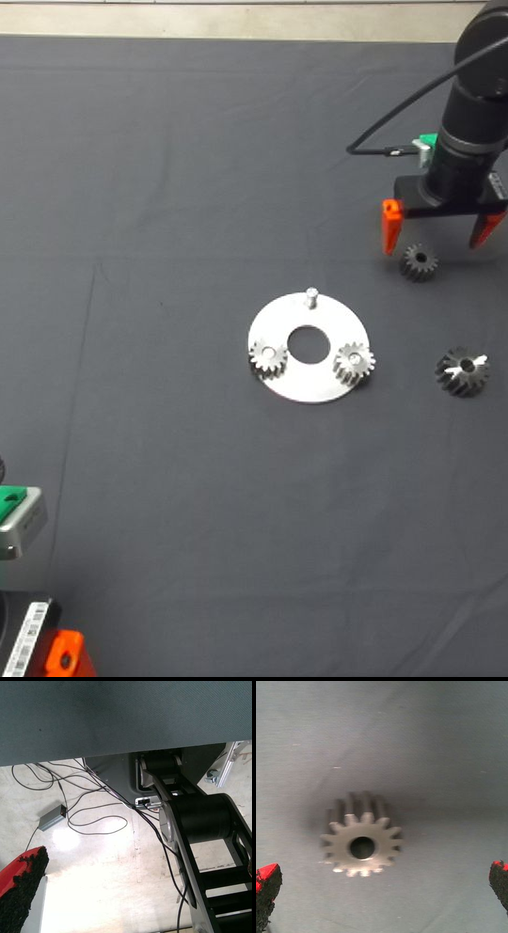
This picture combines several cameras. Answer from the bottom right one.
Quick one: is the gear located at (362, 844) under 0.02 metres wide? Answer: No.
What distance separates the gear located at (362, 844) from the camera? Answer: Approximately 0.12 metres.
